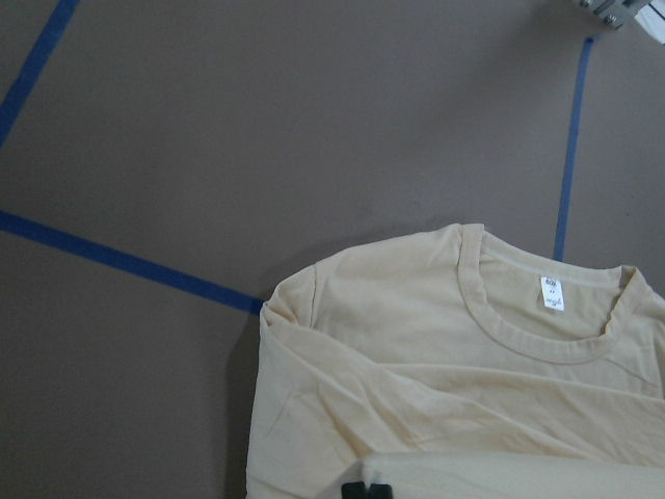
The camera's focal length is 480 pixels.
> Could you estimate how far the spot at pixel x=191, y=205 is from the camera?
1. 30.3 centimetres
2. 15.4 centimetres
1. 30.3 centimetres
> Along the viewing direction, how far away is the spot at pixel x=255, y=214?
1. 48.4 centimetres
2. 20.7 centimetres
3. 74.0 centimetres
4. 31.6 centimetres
4. 31.6 centimetres
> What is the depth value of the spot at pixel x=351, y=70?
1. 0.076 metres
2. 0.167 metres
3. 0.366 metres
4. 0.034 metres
3. 0.366 metres
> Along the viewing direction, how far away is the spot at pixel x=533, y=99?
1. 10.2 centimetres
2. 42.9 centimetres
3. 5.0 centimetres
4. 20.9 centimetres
2. 42.9 centimetres
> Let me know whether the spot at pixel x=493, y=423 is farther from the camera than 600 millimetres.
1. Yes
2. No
2. No
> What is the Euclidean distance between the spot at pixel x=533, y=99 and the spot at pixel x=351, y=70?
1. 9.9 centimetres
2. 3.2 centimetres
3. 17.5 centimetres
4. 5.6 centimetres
3. 17.5 centimetres
